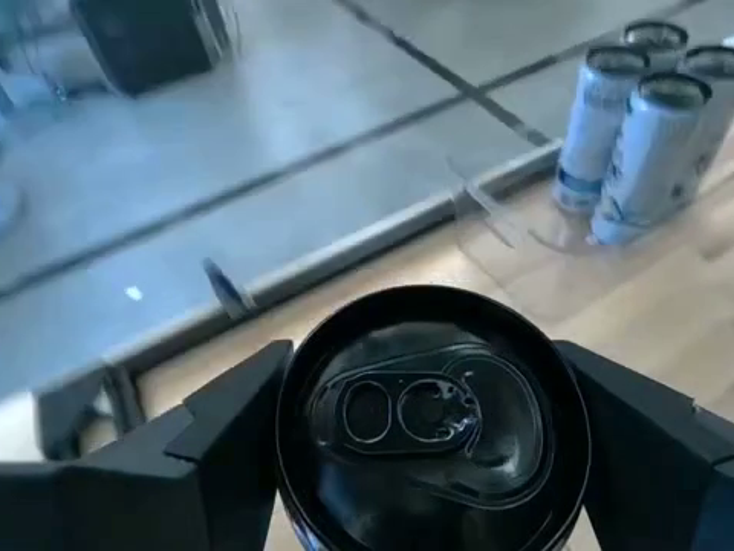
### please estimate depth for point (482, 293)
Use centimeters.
~46.8 cm.

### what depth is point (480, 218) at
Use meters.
~0.532 m.

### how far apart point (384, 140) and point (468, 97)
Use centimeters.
~48.1 cm.

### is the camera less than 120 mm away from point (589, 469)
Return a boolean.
True

